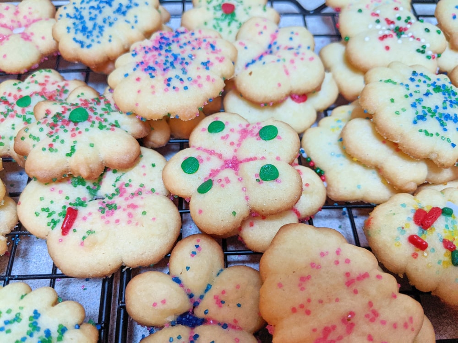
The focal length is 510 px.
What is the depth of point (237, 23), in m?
0.19
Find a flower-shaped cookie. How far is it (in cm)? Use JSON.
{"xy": [104, 217], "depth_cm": 15.0}
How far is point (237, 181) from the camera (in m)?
0.15
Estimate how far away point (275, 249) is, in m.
0.14
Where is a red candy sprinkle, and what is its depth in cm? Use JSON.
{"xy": [68, 220], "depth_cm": 14.8}
